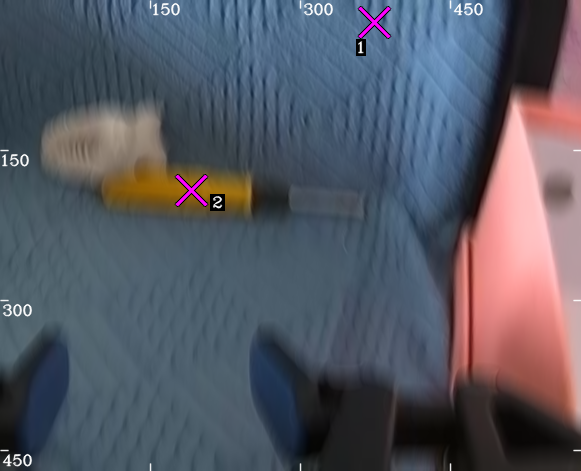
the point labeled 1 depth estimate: 30.1 centimeters
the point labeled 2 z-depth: 34.2 centimeters
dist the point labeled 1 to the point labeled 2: 13.5 centimeters
